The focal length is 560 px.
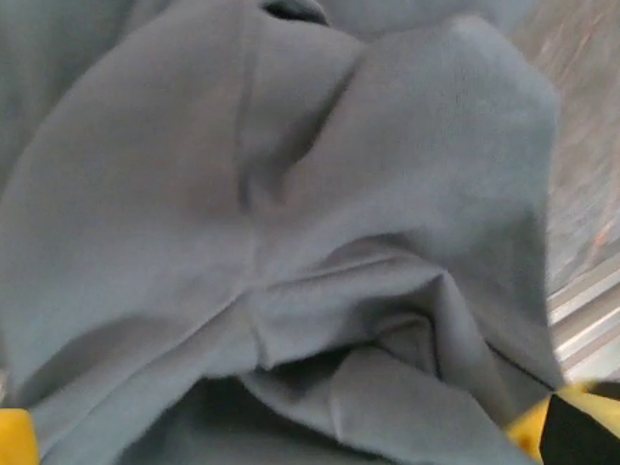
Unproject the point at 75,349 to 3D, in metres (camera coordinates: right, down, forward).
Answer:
(-0.064, 0.032, 0.148)

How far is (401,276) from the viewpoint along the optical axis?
0.561 feet

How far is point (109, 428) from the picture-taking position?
14.9 cm

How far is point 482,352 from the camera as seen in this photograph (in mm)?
175

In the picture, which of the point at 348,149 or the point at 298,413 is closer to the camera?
the point at 348,149

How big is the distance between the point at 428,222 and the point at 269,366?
6.8 centimetres

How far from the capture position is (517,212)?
0.646 ft

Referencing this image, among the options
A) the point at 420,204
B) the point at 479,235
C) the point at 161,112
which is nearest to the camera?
the point at 161,112

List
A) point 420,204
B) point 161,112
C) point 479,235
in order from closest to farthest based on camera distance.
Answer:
point 161,112 → point 420,204 → point 479,235

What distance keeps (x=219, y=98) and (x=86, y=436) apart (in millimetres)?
96

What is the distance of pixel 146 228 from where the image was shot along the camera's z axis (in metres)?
0.147

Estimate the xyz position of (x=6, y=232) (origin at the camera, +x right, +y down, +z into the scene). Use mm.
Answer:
(-82, 0, 146)

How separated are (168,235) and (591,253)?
29.1 centimetres

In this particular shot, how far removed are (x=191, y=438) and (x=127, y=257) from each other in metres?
0.073

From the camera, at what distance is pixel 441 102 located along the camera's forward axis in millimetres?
152

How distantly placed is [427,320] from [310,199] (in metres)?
0.060

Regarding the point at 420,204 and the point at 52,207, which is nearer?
the point at 52,207

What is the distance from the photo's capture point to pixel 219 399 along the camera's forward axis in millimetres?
192

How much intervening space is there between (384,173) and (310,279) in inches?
1.49

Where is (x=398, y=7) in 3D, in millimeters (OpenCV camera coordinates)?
(43, -109, 268)

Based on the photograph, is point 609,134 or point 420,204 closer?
point 420,204

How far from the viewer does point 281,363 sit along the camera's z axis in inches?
7.10

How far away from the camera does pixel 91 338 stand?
0.148 m
